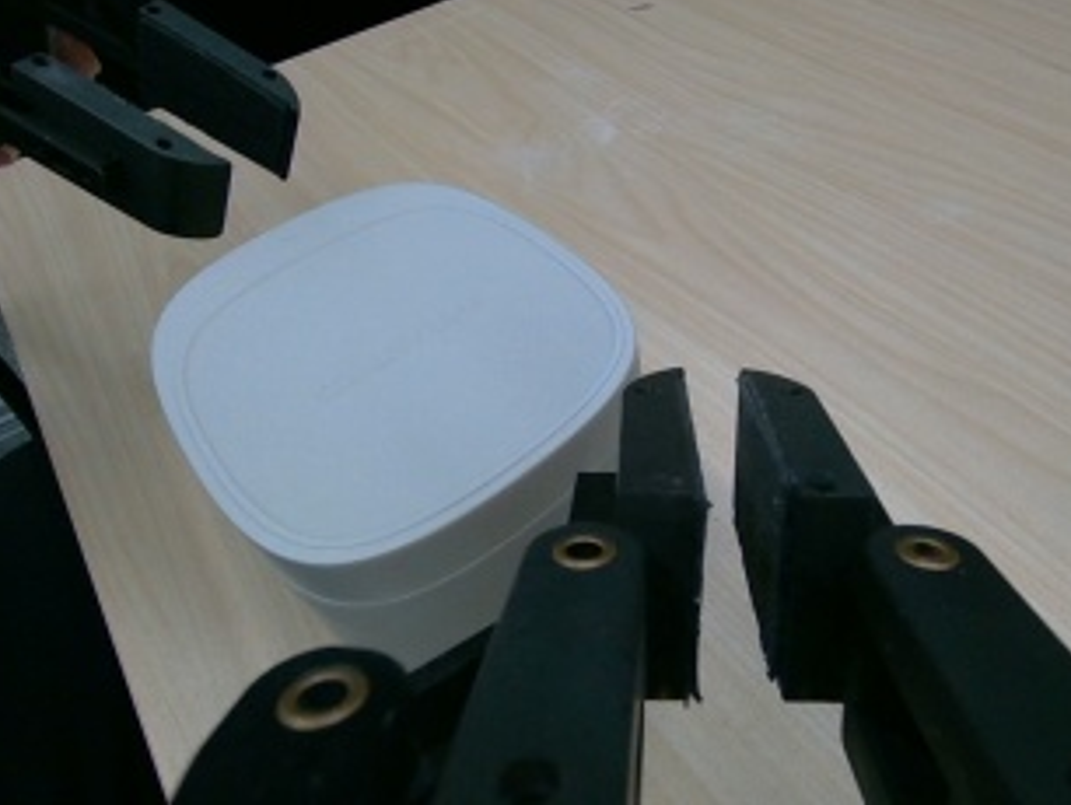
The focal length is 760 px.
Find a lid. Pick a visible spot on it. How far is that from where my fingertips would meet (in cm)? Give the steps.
Where the fingertips would meet: at (706, 429), depth ≈ 11.2 cm
Lid: at (393, 348), depth ≈ 13.2 cm
Forward = object depth − fingertip depth = 13.2 − 11.2 = 2.0 cm
Right of the fingertips ≈ -5.3 cm
Down from the fingertips ≈ -1.3 cm
Total distance = √(forward² + right² + down²) = √(2.0² + (-5.3)² + (-1.3)²) = 5.8 cm
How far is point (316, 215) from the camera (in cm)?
15.9
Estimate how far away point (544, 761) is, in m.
0.05
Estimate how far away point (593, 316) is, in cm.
13.4
